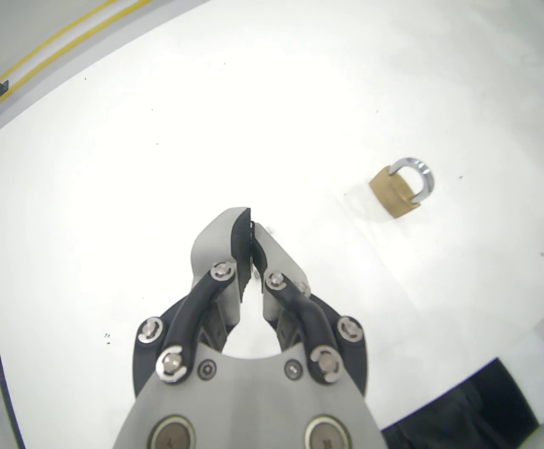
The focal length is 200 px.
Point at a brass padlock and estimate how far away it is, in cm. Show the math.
Location: (389, 187)
Edge pixels: (392, 164), (416, 207)
Size in pixels = sqrt((416 - 392)^2 + (207 - 164)^2) = 49 px
True size ≈ 4.3 cm
Distance = focal length * true size / size in pixels = 200 * 4.3 / 49 = 17.6 cm
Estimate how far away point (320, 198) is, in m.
0.21
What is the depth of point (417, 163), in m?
0.14
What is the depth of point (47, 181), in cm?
26.3
